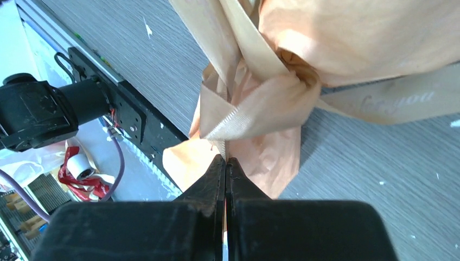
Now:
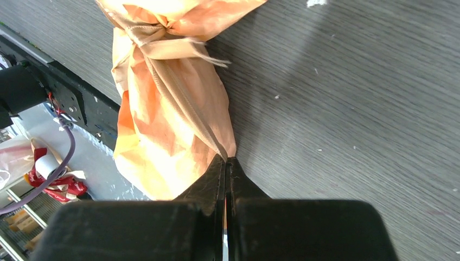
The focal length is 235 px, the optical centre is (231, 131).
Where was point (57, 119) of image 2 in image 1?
[106, 128]
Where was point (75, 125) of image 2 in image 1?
[125, 140]
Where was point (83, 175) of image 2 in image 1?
[112, 181]
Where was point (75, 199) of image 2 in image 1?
[96, 200]
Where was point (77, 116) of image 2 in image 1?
[134, 134]
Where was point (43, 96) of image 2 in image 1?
[106, 110]
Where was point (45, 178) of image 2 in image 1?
[75, 177]
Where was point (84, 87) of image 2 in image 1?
[152, 113]
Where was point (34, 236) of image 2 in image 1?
[29, 218]
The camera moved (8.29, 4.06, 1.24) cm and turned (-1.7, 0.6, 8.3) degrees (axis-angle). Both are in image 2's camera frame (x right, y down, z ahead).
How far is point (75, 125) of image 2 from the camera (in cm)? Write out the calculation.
Match in image 1: (125, 140)
Lens distortion: small
With the camera's turn undone = (125, 140) rotated by (1.7, -0.6, -8.3) degrees = (124, 149)
Shift in x = 124 − 75 = 49 px
Pixels from centre = 124 − 231 = -107 px
Depth = (focal length × move right − pixels from centre × move ahead) / shift = (235 × 8.29 − (-107) × 1.24) / 49 = (1948.15 − (-132.68)) / 49 = 2080.83 / 49 = 42.5 cm
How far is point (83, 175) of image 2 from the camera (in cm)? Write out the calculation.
Match in image 1: (112, 181)
Lens distortion: small
With the camera's turn undone = (112, 181) rotated by (1.7, -0.6, -8.3) degrees = (118, 191)
Shift in x = 118 − 83 = 35 px
Pixels from centre = 118 − 231 = -113 px
Depth = (focal length × move right − pixels from centre × move ahead) / shift = (235 × 8.29 − (-113) × 1.24) / 35 = (1948.15 − (-140.12)) / 35 = 2088.27 / 35 = 59.7 cm
